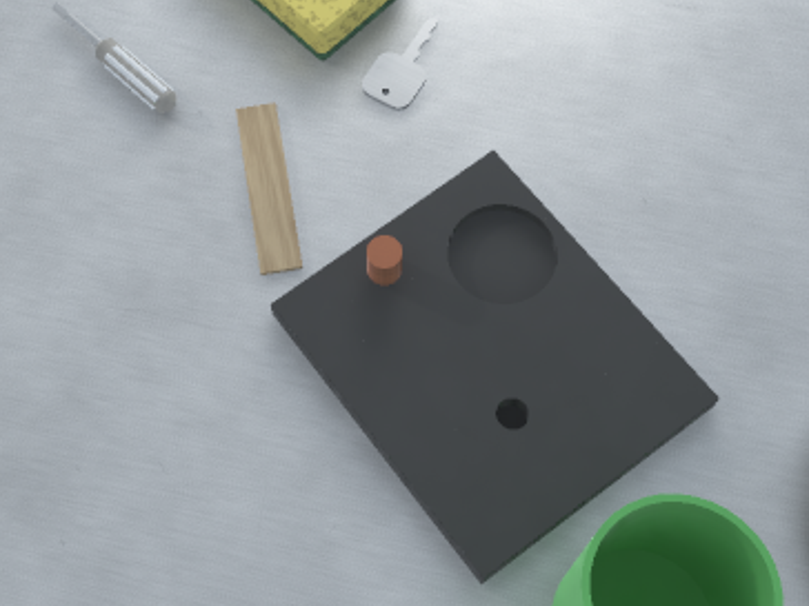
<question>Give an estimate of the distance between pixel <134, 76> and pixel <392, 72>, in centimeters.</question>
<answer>13 centimetres</answer>
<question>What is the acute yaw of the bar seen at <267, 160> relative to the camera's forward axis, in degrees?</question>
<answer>13 deg</answer>
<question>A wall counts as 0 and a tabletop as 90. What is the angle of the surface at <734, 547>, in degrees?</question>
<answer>0 deg</answer>
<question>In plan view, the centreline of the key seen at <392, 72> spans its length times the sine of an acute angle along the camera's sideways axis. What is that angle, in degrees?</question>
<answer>28 deg</answer>
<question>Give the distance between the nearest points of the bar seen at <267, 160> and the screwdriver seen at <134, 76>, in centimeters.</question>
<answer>3 centimetres</answer>
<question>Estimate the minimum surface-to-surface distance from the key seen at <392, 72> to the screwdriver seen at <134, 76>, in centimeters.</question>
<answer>10 centimetres</answer>
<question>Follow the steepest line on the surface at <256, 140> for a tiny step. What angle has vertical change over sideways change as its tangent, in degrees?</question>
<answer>0 deg</answer>
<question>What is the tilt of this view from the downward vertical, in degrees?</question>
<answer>21 deg</answer>
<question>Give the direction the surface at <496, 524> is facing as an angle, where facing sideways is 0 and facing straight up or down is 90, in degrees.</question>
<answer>90 deg</answer>
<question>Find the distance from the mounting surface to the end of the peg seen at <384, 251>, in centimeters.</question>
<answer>2 centimetres</answer>
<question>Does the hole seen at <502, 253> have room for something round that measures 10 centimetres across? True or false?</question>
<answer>false</answer>
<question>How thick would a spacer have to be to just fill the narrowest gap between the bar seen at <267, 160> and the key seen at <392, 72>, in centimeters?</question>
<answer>5 centimetres</answer>
